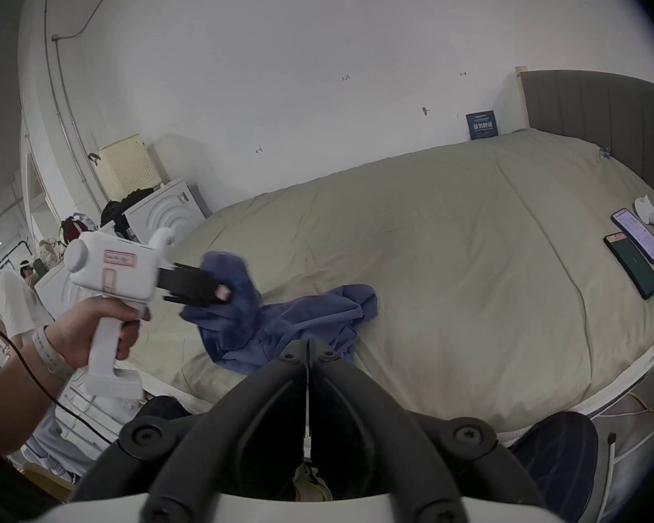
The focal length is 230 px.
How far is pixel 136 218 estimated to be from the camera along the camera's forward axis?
985 mm

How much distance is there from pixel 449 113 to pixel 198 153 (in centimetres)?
160.5

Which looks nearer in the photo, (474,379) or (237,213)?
(474,379)

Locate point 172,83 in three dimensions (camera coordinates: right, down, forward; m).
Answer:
(-1.038, -1.211, 1.008)

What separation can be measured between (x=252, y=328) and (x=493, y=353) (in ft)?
1.091

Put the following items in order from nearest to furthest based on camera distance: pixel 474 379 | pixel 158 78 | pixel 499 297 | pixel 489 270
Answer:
pixel 474 379 → pixel 499 297 → pixel 489 270 → pixel 158 78

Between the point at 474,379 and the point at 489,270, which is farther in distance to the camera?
the point at 489,270

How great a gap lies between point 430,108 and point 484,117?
31.0cm

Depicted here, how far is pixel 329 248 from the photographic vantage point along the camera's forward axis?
0.544 meters

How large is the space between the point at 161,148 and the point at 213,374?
1827 mm

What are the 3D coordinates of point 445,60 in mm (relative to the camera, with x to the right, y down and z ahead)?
(629, -971, 759)

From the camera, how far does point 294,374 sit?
0.080 meters

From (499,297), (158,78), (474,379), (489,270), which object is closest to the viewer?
(474,379)

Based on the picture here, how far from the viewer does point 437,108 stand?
3.055 feet

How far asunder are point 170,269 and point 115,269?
0.074 metres

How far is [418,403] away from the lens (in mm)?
221

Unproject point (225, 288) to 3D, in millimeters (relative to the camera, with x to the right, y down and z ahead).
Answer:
(-137, 38, 293)

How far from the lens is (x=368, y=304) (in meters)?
0.333

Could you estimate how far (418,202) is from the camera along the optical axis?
1.884ft

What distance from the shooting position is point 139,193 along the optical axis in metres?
1.062

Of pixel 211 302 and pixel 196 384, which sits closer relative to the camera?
pixel 211 302

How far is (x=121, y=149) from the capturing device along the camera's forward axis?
1.023 meters

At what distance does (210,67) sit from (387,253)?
58.88 inches
